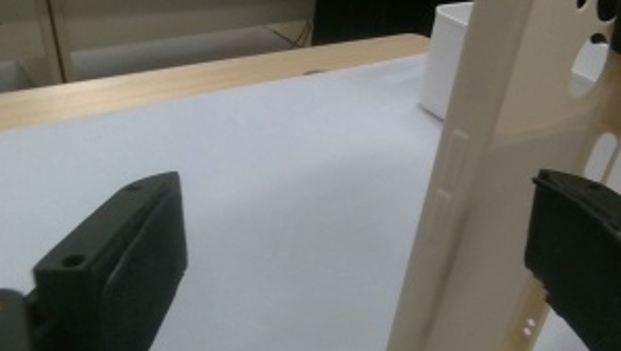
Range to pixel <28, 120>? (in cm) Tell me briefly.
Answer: Pixel <28, 120> is at a depth of 37.4 centimeters.
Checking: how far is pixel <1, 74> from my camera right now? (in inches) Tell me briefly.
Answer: The camera is separated from pixel <1, 74> by 51.6 inches.
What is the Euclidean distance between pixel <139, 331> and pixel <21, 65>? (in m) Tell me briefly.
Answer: Pixel <139, 331> and pixel <21, 65> sit about 1.544 meters from each other.
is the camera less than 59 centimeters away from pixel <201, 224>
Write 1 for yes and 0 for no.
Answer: 1
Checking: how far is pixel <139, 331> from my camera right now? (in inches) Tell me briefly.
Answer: The camera is separated from pixel <139, 331> by 2.9 inches.
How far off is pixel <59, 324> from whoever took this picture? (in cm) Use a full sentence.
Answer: From the viewpoint of this photo, pixel <59, 324> is 6.3 centimeters away.
